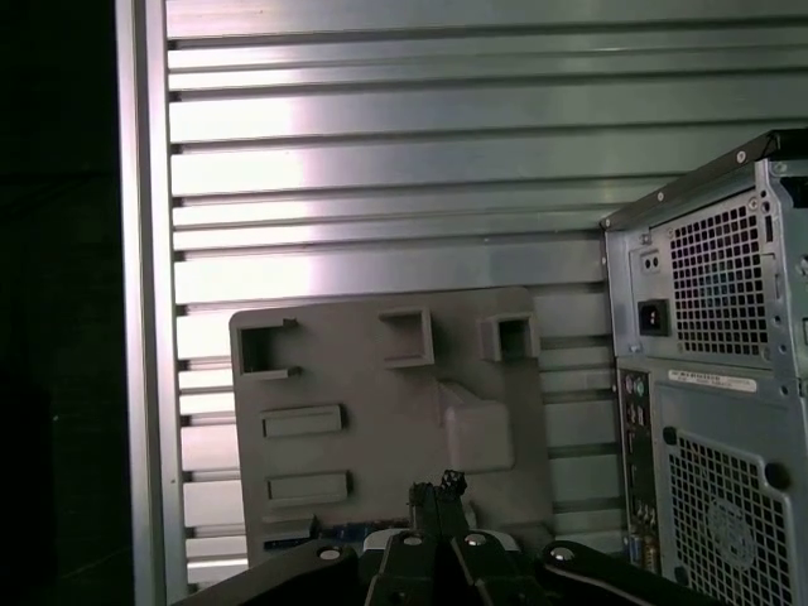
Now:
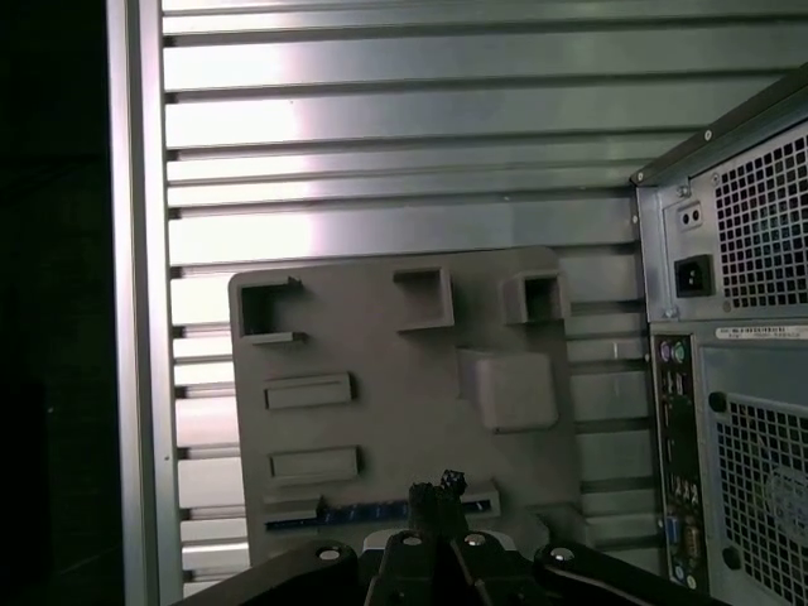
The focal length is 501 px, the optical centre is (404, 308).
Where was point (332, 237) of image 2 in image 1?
[327, 278]
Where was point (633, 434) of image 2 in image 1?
[602, 458]
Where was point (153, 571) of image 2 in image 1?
[161, 584]
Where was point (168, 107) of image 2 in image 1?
[174, 158]
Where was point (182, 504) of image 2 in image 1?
[187, 523]
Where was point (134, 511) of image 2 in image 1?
[143, 530]
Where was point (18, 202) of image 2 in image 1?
[24, 215]
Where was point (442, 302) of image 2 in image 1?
[423, 342]
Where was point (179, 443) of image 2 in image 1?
[185, 467]
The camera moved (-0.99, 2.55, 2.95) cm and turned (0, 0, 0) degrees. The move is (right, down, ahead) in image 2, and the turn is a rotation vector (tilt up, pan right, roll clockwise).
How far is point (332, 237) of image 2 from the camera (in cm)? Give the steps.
Match in image 1: (327, 278)
Lens distortion: small
Without the rotation = (327, 278) rotated by (0, 0, 0) degrees = (327, 278)
Shift in y = 278 - 237 = 41 px
Pixels from centre = 278 - 308 = -30 px
Depth = (focal length * move down - pixels from centre * move ahead) / shift = (501 * 2.55 - (-30) * 2.95) / 41 = (1277.55 - (-88.5)) / 41 = 1366.05 / 41 = 33.3 cm
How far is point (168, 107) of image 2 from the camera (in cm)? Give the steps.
Match in image 1: (174, 158)
Lens distortion: small
Without the rotation = (174, 158) rotated by (0, 0, 0) degrees = (174, 158)
Shift in y = 158 - 107 = 51 px
Pixels from centre = 158 - 308 = -150 px
Depth = (focal length * move down - pixels from centre * move ahead) / shift = (501 * 2.55 - (-150) * 2.95) / 51 = (1277.55 - (-442.5)) / 51 = 1720.05 / 51 = 33.7 cm
